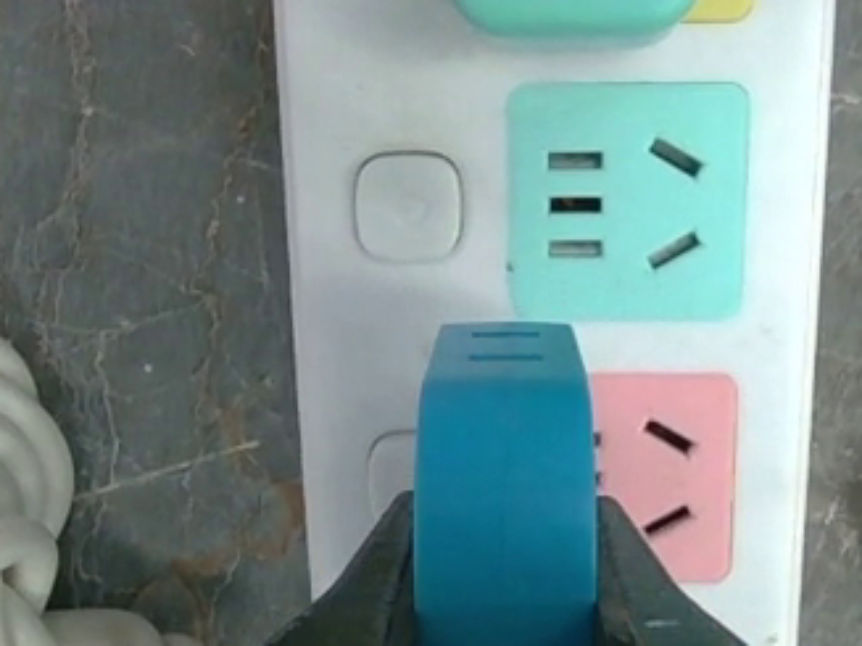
For someone standing across from the camera and looking straight back at it, is the white power strip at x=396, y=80 to the left or right of the free teal socket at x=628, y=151?
Answer: right
To narrow the gap between the white power strip and the free teal socket by nudging only the free teal socket, which side of the free teal socket do you touch, right or left, in the camera's view?
Answer: right
